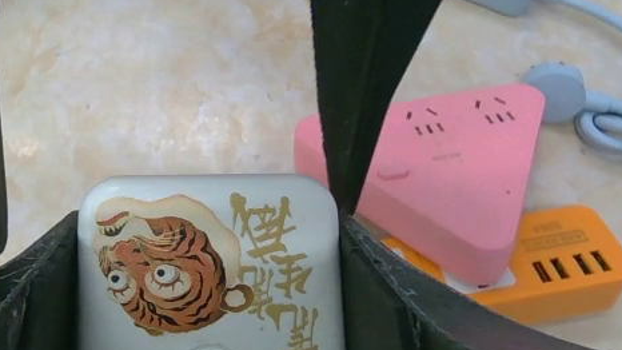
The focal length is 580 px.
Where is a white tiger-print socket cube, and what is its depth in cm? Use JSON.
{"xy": [208, 258], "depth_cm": 11.9}
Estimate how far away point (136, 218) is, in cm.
12.0
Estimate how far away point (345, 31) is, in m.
0.144
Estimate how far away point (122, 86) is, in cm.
39.9
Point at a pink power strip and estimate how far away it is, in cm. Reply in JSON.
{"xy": [453, 158], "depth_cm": 31.4}
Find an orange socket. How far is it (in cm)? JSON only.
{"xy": [570, 271], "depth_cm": 29.1}
